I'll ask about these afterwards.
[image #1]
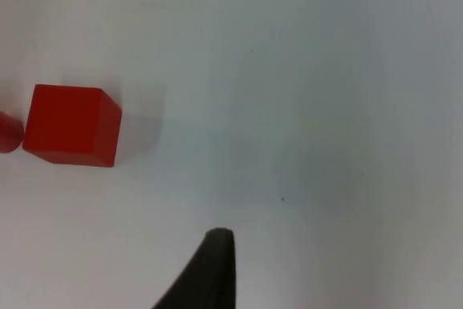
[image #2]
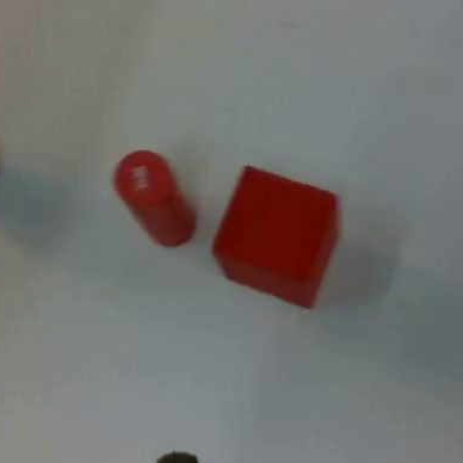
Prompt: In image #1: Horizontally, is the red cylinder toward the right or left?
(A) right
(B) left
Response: B

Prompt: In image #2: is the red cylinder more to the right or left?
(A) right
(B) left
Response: B

